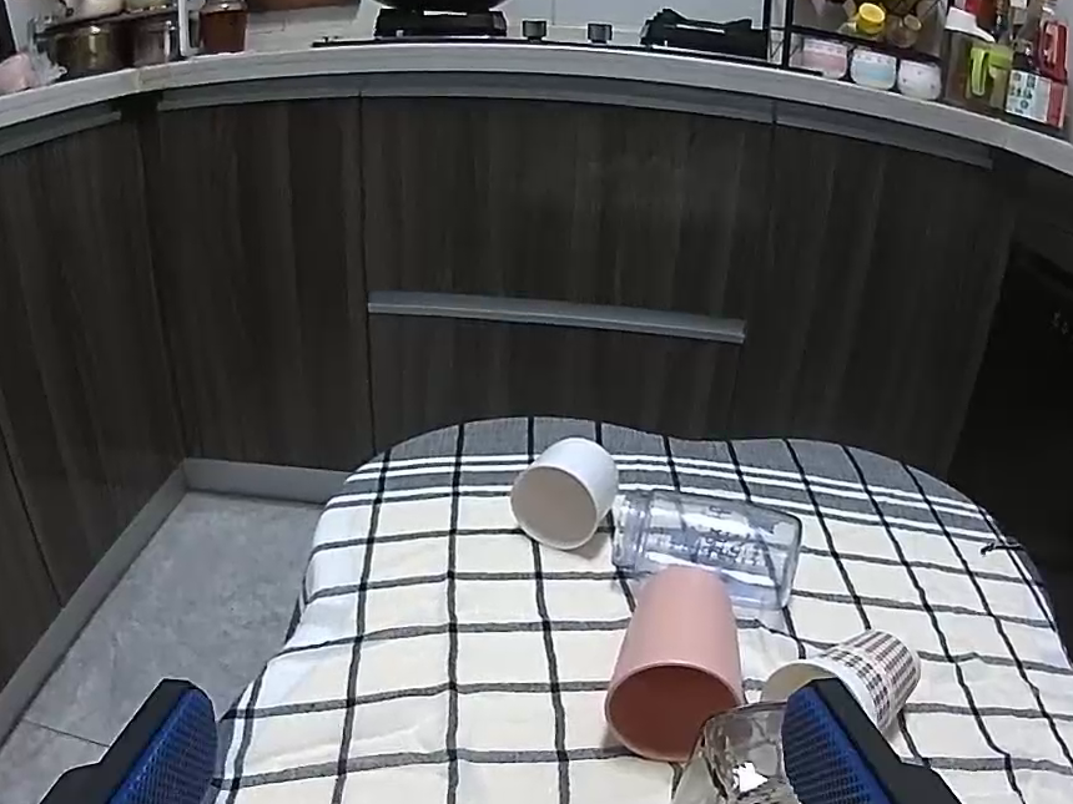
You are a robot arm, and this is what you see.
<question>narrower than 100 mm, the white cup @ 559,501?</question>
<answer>yes</answer>
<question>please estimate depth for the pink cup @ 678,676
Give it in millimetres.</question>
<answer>about 385 mm</answer>
